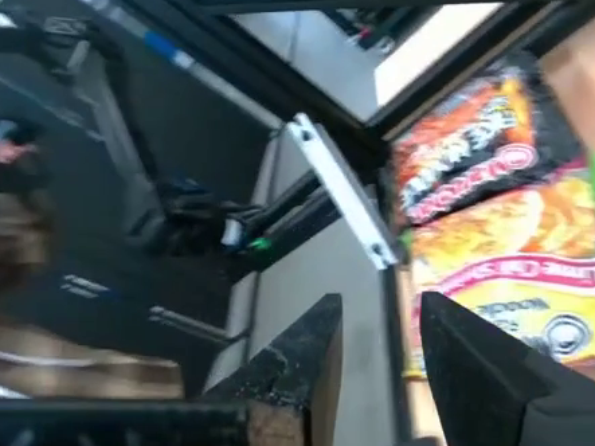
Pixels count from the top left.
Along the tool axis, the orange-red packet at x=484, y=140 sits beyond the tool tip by 21.1 centimeters.
